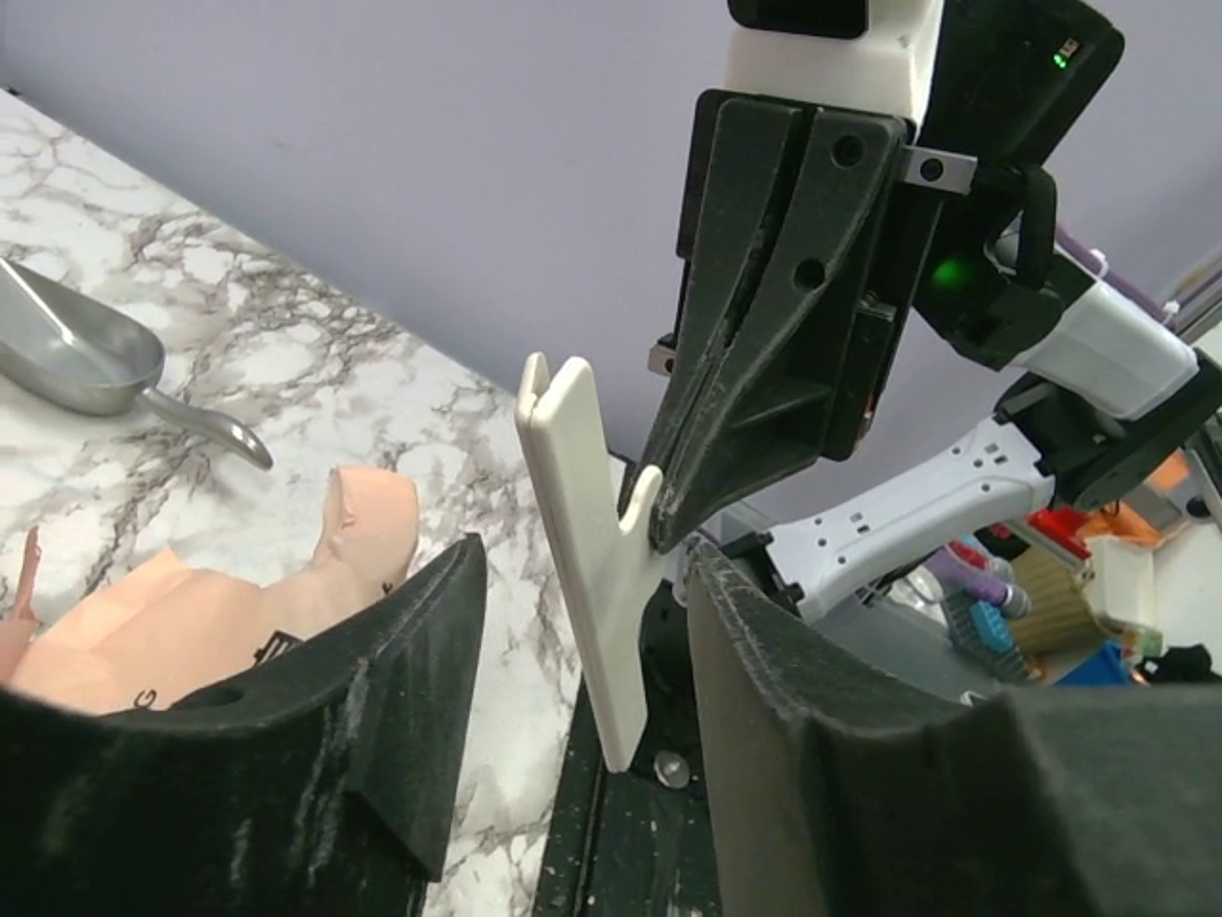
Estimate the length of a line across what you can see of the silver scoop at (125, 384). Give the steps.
Real span ~ 6.5 cm
Endpoints: (111, 415), (150, 332)
Span in pixels = sqrt((150 - 111)**2 + (415 - 332)**2) = 92 px
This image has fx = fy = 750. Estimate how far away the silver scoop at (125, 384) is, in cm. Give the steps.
Depth = focal length * real span / span in pixels = 750 * 6.5 / 92 = 53.0 cm
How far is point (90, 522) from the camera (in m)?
0.444
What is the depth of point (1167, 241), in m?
0.663
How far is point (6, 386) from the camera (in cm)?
47.2
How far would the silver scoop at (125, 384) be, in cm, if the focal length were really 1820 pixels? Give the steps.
Depth = focal length * real span / span in pixels = 1820 * 6.5 / 92 = 128.6 cm
